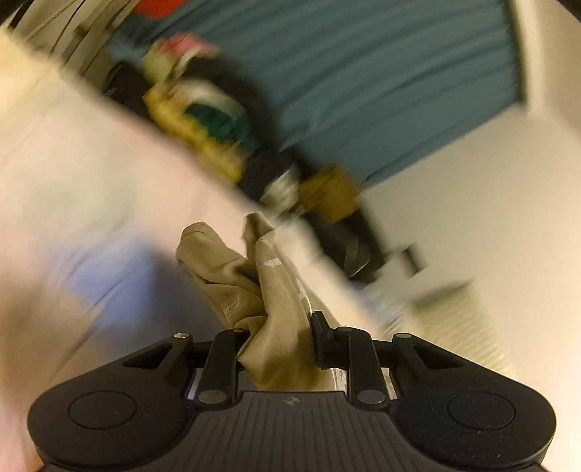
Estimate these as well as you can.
Guess how far pixel (x=309, y=147) is from the lens. Round it.
Around 154 centimeters
Say the depth of pixel (x=448, y=291). Round it.
Around 123 centimeters
Measure how much further back pixel (x=240, y=125) is relative to pixel (x=99, y=254). Round it.
Around 72 centimeters
What's the range from the camera to pixel (x=74, y=194)? Round it.
Around 23 centimeters
depth from camera for pixel (x=451, y=319)
Round it.
Around 115 centimeters
camera to pixel (x=163, y=64) distance pls
Round it.
Around 79 centimeters
